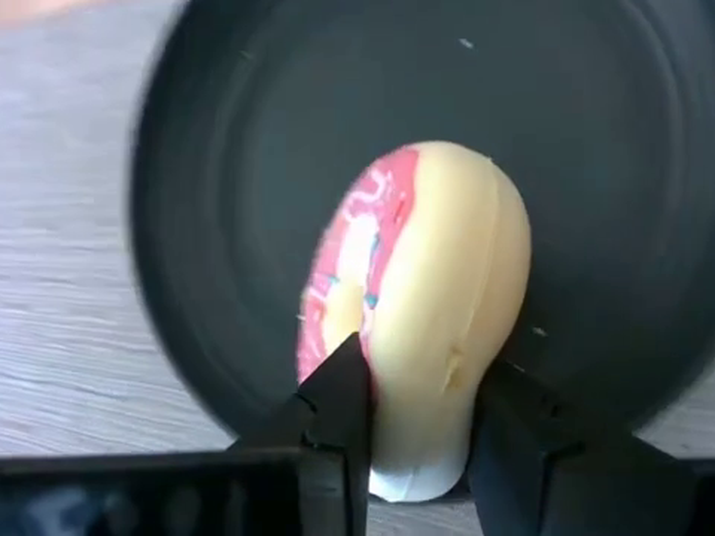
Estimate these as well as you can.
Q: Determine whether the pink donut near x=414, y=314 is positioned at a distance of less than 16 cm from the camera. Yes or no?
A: yes
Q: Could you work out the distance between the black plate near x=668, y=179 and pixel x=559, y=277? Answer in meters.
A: 0.036 m
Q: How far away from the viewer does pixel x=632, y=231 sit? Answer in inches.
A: 4.8 in
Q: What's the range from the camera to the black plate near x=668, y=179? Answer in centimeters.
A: 11.9 cm
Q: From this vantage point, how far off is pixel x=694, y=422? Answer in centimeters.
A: 11.9 cm
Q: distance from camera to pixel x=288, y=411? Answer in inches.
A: 2.7 in
